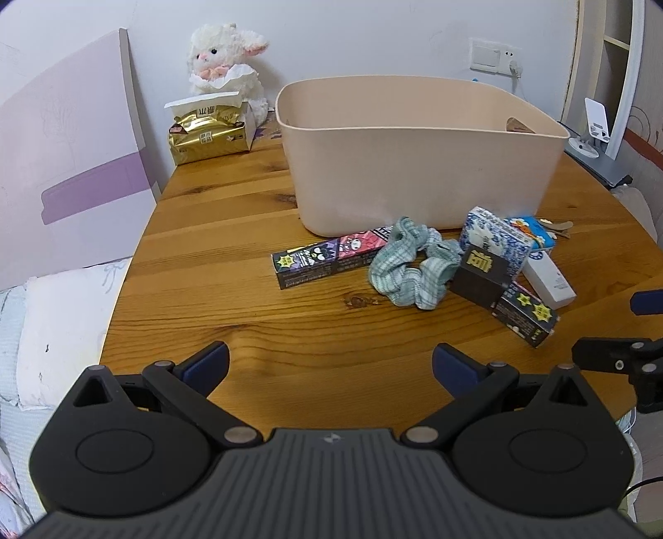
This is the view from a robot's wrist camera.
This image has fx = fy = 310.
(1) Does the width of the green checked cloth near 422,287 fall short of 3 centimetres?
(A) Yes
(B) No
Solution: B
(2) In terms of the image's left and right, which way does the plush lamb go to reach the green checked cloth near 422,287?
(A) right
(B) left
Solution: A
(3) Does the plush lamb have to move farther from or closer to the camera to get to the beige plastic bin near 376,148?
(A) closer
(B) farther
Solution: A
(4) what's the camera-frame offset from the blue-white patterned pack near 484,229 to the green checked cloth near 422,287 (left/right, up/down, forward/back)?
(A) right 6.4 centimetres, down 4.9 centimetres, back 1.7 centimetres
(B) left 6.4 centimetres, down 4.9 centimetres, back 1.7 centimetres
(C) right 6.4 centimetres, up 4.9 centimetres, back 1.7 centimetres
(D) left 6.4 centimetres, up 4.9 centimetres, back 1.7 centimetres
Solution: B
